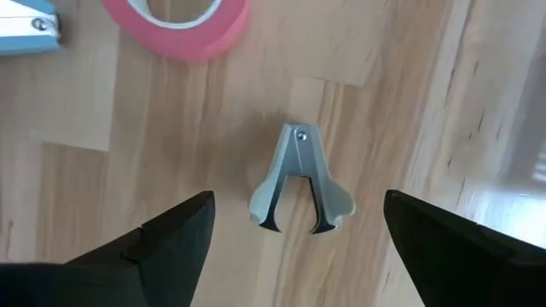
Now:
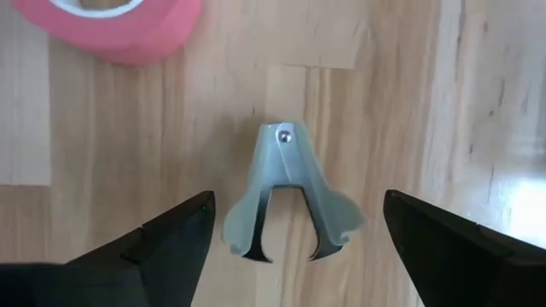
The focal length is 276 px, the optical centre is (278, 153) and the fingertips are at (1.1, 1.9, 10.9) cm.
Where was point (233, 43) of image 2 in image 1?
[268, 53]
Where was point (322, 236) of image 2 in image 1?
[321, 216]
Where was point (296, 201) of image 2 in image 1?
[302, 187]
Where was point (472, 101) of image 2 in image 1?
[455, 126]
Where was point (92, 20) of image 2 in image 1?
[165, 29]
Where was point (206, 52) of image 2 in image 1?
[245, 58]
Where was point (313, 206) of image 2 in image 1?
[317, 193]
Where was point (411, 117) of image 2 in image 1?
[404, 131]
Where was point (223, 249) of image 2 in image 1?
[246, 216]
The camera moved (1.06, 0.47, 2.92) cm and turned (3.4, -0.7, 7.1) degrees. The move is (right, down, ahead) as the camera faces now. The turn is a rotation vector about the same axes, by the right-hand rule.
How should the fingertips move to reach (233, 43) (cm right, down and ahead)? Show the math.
In image 1: (268, 53)
Lens distortion: small
Without the rotation = (268, 53) rotated by (-3.4, 0.7, -7.1) degrees = (260, 73)
Disparity in y = 73 - 43 = 30 px
Pixels from centre = 73 - 153 = -80 px
Depth = (focal length * move down - pixels from centre * move ahead) / disparity = (276 * 0.47 - (-80) * 2.92) / 30 = (129.72 - (-233.6)) / 30 = 363.32 / 30 = 12.1 cm
Right of the camera = (x - centre x) * depth / focal length = (233 - 278) * 12.1 / 276 = -2.0 cm
Down from the camera = (y - centre y) * depth / focal length = (43 - 153) * 12.1 / 276 = -4.8 cm
From the fingertips = (right, down, depth) - fingertips = (-2.0, -4.8, 12.1) - (1.1, 1.9, 10.9) = (-3.1, -6.7, 1.2) cm
Would closing now pinch that exact spot? no
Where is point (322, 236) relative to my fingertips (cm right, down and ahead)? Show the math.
In image 1: (321, 216)
Lens distortion: small
Without the rotation = (321, 216) rotated by (-3.4, 0.7, -7.1) degrees = (334, 227)
Disparity in x = 334 - 322 = 12 px
Pixels from centre = 334 - 278 = 56 px
Depth = (focal length * move right - pixels from centre * move ahead) / disparity = (276 * 1.06 - 56 * 2.92) / 12 = (292.56 - 163.52) / 12 = 129.04 / 12 = 10.8 cm
Right of the camera = (x - centre x) * depth / focal length = (322 - 278) * 10.8 / 276 = 1.7 cm
Down from the camera = (y - centre y) * depth / focal length = (236 - 153) * 10.8 / 276 = 3.2 cm
From the fingertips = (right, down, depth) - fingertips = (1.7, 3.2, 10.8) - (1.1, 1.9, 10.9) = (0.6, 1.3, -0.1) cm
Would closing now pinch that exact spot? maybe
